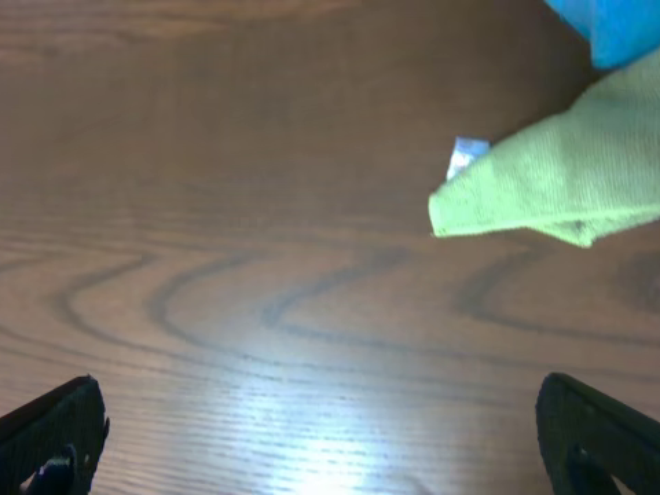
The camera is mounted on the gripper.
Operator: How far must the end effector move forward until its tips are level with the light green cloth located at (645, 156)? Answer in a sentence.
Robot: The light green cloth located at (645, 156) lies ahead of the gripper tips, along the gripper axis, by 15.7 cm.
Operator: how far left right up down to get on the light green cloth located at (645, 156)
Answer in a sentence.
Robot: The horizontal and vertical correction to target the light green cloth located at (645, 156) is 17.1 cm to the right and 1.8 cm up.
